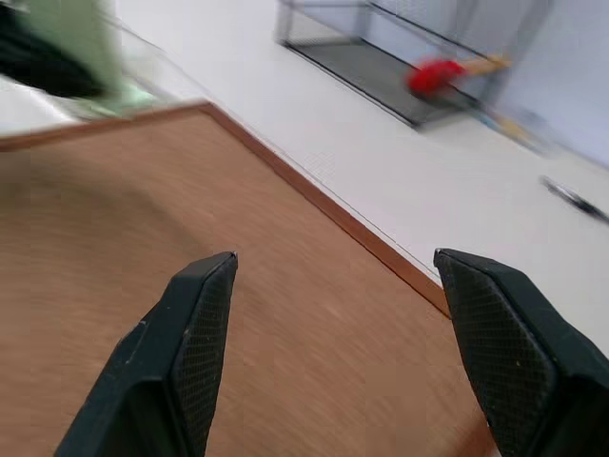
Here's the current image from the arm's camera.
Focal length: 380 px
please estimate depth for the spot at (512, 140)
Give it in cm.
roughly 50.7 cm
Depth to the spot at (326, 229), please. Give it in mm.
roughly 290 mm
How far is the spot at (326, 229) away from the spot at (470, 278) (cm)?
roughly 20.6 cm
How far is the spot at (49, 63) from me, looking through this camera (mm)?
roughly 185 mm
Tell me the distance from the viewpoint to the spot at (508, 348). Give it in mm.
roughly 68 mm
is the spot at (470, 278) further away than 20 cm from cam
no
